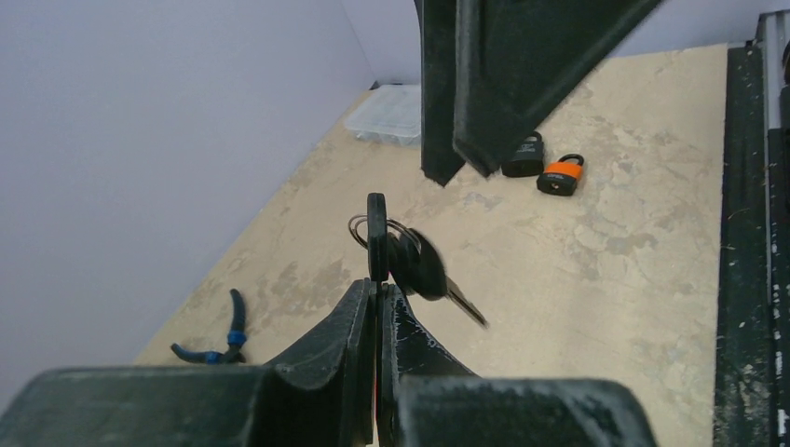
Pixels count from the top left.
### Raising the minimum range of a depth filter until one of the keys at pixel (419, 265) or the black padlock at pixel (526, 161) is dropped, which goes first?
A. the keys
B. the black padlock
A

### If a crop mistakenly cut the black padlock at pixel (526, 161) out of the photo, which half was removed, right or left?
A. left
B. right
B

### Trimming the picture strip by strip from its top, does the black padlock at pixel (526, 161) survive longer than the keys at pixel (419, 265)?
A. yes
B. no
B

### Which way should the gripper drift, right or left, to steer clear of the black padlock at pixel (526, 161)?
A. right
B. left
B

